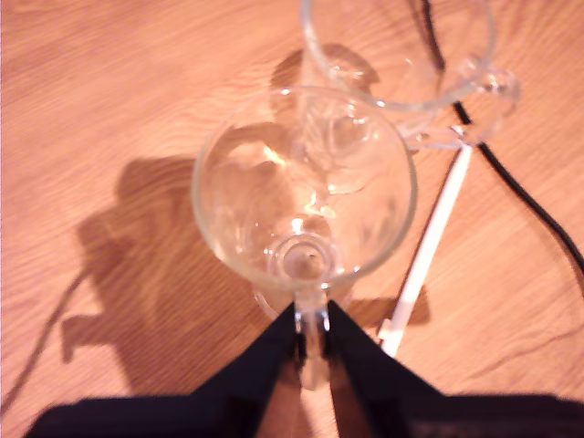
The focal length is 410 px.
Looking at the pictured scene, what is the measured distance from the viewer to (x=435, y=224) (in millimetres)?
232

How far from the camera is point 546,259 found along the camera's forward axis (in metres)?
0.24

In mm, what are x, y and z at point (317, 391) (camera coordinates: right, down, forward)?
(8, 83, 210)

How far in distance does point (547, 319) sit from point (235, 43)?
24.2cm

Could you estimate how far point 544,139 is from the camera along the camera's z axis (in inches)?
10.07

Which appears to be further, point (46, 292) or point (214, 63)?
point (214, 63)

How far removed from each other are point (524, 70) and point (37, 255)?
305mm

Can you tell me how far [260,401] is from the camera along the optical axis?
0.250 ft

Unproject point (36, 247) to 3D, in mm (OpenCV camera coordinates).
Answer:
(-137, 11, 214)

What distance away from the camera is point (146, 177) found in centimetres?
22.8

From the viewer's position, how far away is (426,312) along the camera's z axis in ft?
0.74

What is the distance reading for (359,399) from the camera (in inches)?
3.14

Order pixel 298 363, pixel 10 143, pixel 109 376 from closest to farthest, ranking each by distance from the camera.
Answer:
pixel 298 363 → pixel 109 376 → pixel 10 143

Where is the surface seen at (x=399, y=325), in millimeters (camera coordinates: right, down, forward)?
(51, 52, 217)

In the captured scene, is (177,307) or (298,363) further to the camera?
(177,307)

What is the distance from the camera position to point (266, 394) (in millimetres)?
80

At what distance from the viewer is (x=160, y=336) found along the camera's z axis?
21.0 centimetres

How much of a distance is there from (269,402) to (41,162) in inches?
8.24

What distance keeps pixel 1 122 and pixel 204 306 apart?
15.2 centimetres

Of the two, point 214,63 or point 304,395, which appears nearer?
point 304,395

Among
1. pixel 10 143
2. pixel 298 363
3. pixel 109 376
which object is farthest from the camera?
pixel 10 143

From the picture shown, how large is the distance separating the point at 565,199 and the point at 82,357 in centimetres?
28.0

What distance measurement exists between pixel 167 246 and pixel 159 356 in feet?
0.18
